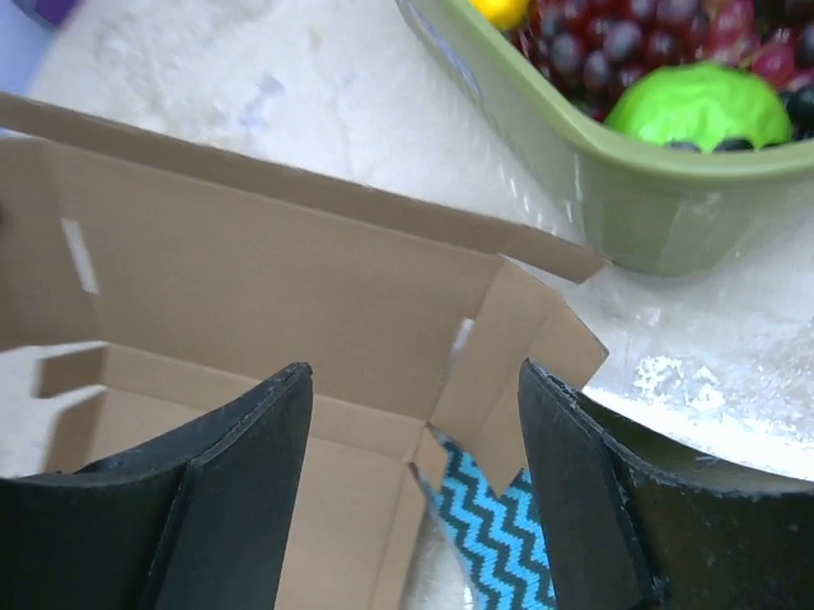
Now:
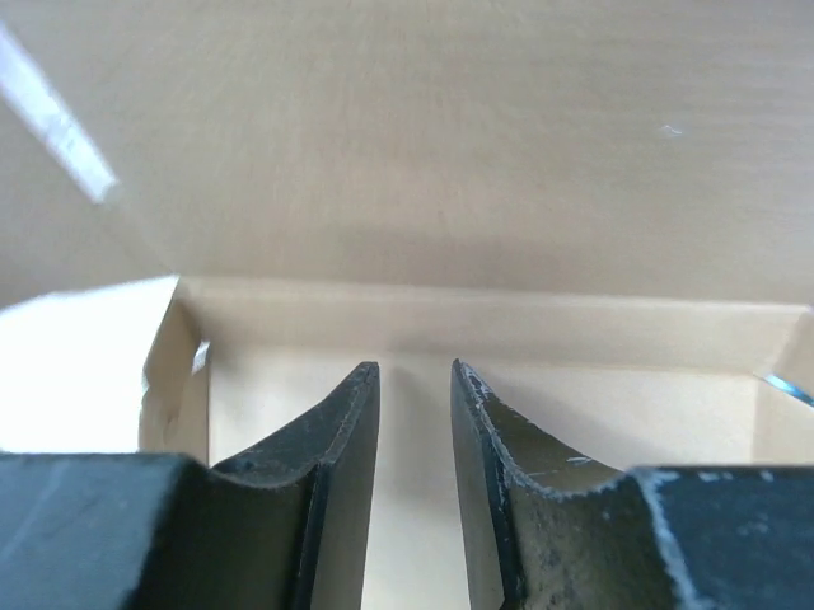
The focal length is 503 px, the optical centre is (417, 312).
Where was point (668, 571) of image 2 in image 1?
on the gripper
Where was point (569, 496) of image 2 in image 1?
on the gripper
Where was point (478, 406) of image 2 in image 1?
on the gripper
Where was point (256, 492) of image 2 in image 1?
on the gripper
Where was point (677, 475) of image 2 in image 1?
on the gripper
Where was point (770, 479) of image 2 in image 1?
on the gripper
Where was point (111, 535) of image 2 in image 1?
on the gripper
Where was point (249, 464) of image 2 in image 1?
on the gripper
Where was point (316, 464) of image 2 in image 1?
on the gripper
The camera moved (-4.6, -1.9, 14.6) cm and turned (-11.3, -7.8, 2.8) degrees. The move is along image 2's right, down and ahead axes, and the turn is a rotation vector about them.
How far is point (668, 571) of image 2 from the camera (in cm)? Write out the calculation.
In image 1: it moves with the camera, so can't triangulate
Depth by eye ≈ 2.9 cm
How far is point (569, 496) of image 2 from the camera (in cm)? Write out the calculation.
In image 1: it moves with the camera, so can't triangulate
Depth by eye ≈ 4.4 cm
